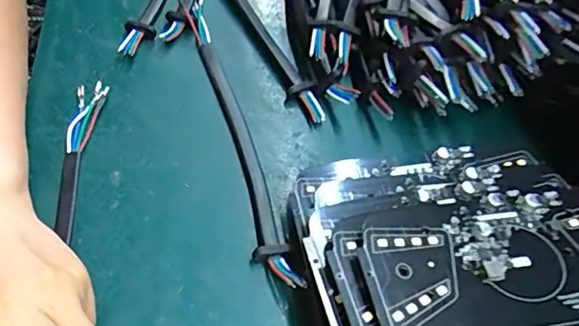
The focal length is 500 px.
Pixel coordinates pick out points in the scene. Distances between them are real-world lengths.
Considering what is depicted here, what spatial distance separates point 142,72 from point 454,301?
0.710 ft

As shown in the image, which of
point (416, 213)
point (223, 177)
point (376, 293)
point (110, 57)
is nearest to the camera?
point (376, 293)

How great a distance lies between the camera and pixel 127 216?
24.7 centimetres

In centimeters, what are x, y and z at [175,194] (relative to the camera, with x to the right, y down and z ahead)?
(-6.2, 1.7, 26.0)

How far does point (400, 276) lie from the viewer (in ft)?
0.681

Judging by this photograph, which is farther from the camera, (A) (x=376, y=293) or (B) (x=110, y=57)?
(B) (x=110, y=57)

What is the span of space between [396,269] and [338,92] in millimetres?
130

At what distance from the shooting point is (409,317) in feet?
0.650

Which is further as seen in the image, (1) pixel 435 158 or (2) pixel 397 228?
(1) pixel 435 158

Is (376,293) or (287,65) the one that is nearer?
(376,293)

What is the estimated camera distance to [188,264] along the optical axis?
0.240 metres

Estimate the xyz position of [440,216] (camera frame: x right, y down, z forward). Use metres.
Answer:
(0.065, 0.024, 0.230)

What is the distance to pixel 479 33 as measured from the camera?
29.7cm

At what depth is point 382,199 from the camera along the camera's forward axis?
0.808 feet

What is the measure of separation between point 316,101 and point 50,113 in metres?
0.157

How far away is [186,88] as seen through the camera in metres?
0.300

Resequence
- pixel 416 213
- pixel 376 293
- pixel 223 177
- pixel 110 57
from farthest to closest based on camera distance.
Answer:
pixel 110 57 > pixel 223 177 > pixel 416 213 > pixel 376 293

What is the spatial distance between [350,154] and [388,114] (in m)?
0.033

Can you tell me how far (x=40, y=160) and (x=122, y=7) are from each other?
0.424ft

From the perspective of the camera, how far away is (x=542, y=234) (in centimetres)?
23.4

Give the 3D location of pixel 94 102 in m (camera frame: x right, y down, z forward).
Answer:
(-0.113, -0.035, 0.275)

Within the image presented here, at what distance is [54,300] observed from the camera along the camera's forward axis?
16.5 cm

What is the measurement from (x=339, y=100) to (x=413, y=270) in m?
0.127
